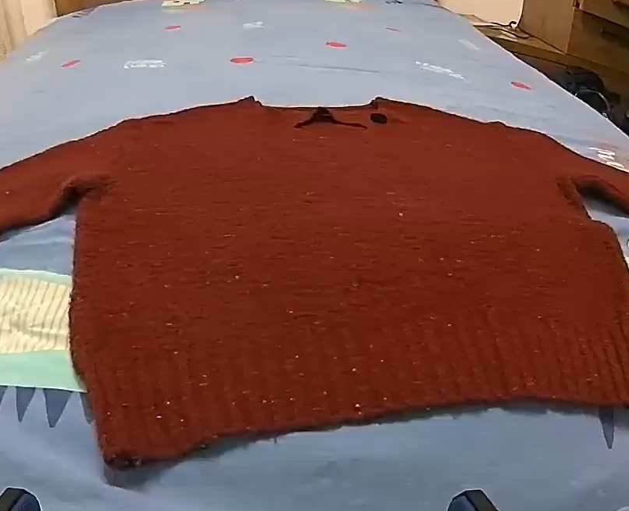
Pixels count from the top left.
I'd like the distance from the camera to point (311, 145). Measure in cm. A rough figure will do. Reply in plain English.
The estimated depth of point (311, 145) from the camera is 50cm.
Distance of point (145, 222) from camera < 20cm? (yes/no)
no
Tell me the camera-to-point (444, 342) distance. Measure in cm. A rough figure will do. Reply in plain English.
From where the picture was taken, point (444, 342) is about 31cm away.
